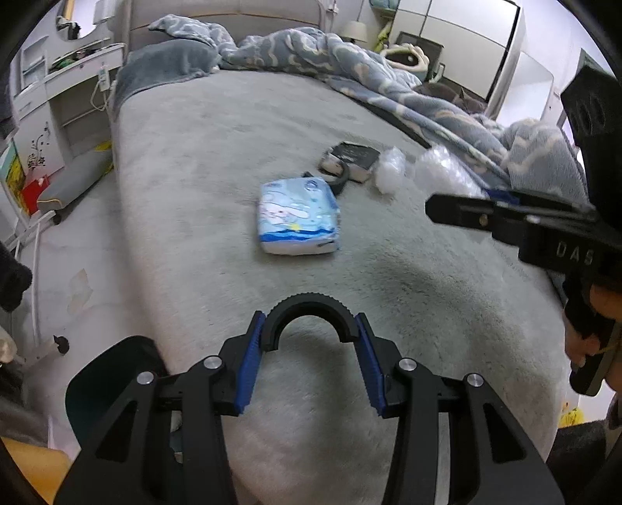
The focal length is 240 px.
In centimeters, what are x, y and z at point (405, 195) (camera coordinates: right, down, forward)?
(10.9, -7.0, 25.0)

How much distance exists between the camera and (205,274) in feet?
0.510

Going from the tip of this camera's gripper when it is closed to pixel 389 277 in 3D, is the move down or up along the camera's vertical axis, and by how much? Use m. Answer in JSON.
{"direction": "up", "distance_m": 0.020}

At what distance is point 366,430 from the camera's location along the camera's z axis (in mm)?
104

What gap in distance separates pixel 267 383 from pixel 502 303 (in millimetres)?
220

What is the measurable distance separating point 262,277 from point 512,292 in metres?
0.251

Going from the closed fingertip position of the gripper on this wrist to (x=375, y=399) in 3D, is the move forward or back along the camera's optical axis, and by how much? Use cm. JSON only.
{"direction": "back", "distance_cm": 6.1}

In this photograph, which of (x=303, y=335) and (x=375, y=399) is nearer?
(x=375, y=399)

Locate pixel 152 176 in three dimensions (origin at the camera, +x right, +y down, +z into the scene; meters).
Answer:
(-0.181, -0.093, 0.221)

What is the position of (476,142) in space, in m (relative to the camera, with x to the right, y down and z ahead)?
(0.318, -0.218, 0.332)

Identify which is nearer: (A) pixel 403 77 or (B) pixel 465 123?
(B) pixel 465 123

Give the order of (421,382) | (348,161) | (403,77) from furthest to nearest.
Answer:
(403,77), (348,161), (421,382)

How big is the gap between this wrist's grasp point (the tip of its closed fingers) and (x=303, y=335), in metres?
0.013

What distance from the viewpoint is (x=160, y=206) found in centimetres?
19.5

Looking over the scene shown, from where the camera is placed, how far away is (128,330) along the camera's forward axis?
1.590 feet

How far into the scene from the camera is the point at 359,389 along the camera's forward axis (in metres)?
0.119

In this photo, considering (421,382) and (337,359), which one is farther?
(337,359)

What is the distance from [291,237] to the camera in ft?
0.521

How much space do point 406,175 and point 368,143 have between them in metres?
0.085

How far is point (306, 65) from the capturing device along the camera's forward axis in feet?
2.202

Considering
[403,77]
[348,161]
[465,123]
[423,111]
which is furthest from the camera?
[403,77]

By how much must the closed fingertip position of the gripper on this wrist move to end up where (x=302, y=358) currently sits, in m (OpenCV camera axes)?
(-0.003, 0.023, -0.003)

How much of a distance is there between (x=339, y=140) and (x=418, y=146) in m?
0.185

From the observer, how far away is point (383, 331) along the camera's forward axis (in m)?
0.143

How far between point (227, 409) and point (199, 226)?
0.506ft

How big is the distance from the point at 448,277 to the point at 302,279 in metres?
0.127

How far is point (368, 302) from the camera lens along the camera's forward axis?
155 millimetres
